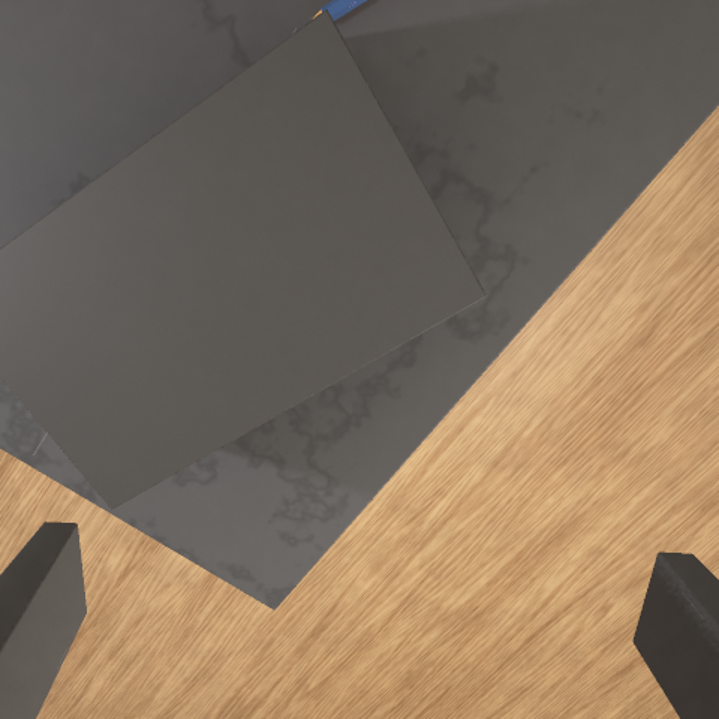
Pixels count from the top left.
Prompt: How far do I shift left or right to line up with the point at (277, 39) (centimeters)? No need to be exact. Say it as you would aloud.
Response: Left: three centimetres

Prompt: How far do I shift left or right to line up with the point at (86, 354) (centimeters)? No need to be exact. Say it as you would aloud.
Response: Left: twelve centimetres

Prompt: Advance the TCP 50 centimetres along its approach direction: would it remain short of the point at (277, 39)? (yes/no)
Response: No

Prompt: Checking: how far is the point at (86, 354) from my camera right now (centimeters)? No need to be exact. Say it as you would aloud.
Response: Thirty centimetres

